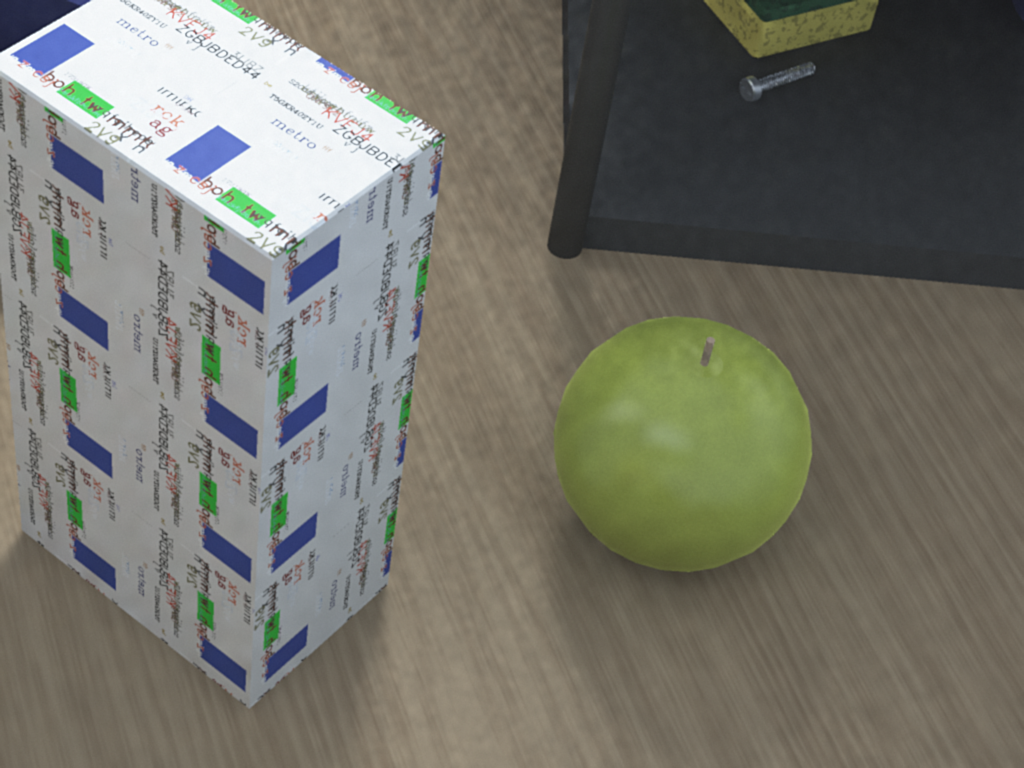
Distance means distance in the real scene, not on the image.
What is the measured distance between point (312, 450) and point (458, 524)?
12.7 cm

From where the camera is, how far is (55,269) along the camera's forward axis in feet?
1.78

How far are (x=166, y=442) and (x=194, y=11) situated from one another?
113mm

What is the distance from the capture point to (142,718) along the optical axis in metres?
0.61

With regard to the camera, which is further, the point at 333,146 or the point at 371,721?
the point at 371,721

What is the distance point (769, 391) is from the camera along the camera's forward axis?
24.71 inches

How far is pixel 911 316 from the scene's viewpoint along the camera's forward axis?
2.485 feet

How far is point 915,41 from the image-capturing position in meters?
0.84

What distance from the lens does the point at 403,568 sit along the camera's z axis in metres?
0.65

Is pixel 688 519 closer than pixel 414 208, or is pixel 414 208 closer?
pixel 414 208

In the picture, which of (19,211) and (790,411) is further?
(790,411)

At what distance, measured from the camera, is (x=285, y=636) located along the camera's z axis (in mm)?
604

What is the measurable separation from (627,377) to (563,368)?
3.75 inches

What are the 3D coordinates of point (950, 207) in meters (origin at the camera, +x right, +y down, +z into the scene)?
(0.163, -0.065, 0.776)

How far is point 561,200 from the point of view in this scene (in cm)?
73.8

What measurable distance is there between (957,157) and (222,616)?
359mm

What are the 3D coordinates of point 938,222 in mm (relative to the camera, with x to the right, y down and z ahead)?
(157, -59, 770)
